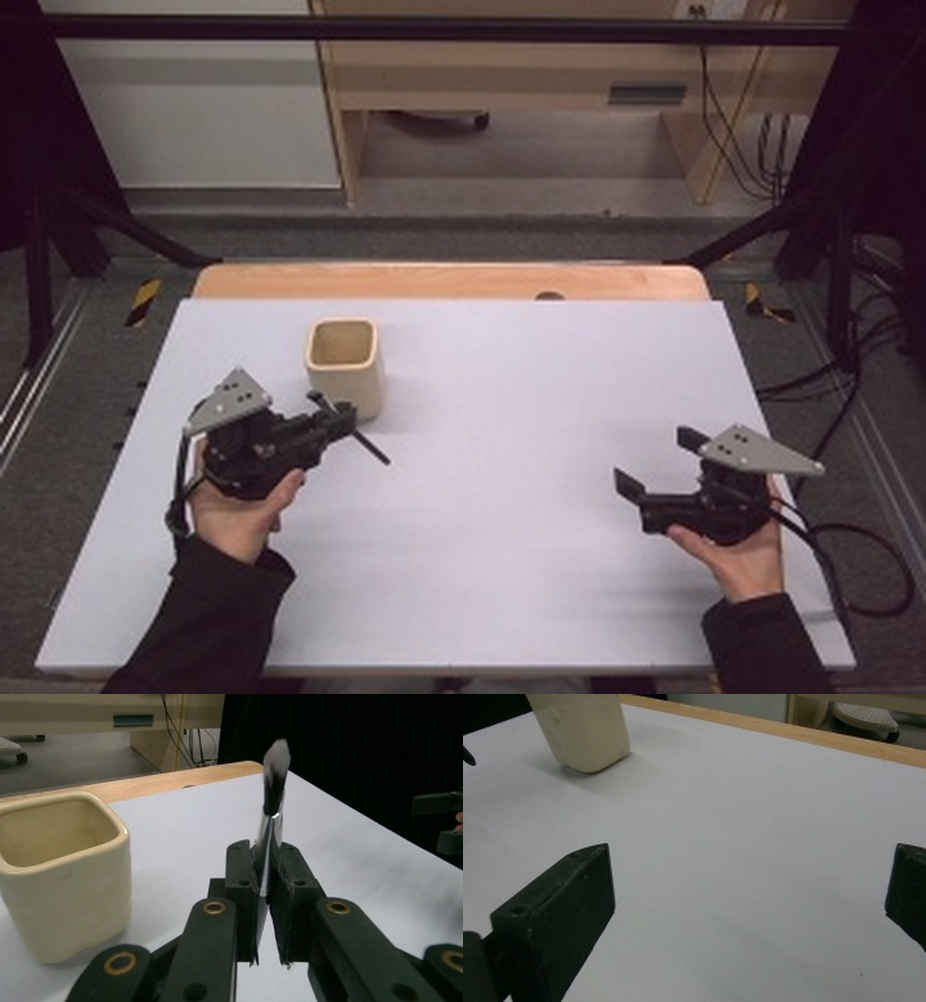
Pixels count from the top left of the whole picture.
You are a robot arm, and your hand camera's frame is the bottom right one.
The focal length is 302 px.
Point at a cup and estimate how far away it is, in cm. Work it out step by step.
Pixel: (578, 719)
Edge pixels: (541, 728), (621, 707)
Size in the image = √((621 − 541)² + (728 − 707)²) = 83 px
Actual size ≈ 9.6 cm
Distance = focal length × actual size / size in the image = 302 × 9.6 / 83 = 34.9 cm
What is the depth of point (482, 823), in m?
0.31
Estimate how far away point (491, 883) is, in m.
0.25
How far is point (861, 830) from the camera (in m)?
0.27
